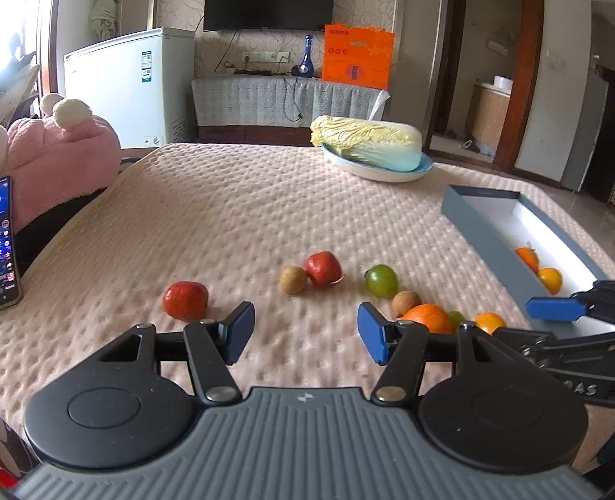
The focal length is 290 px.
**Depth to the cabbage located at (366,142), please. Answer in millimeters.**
453 mm

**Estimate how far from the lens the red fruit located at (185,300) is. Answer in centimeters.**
19.1 cm

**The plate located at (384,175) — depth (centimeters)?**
42.2 cm

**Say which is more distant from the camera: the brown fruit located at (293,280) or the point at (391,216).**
the point at (391,216)

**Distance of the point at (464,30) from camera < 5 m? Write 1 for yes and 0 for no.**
1

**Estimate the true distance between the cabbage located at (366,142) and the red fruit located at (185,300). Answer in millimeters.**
384 mm

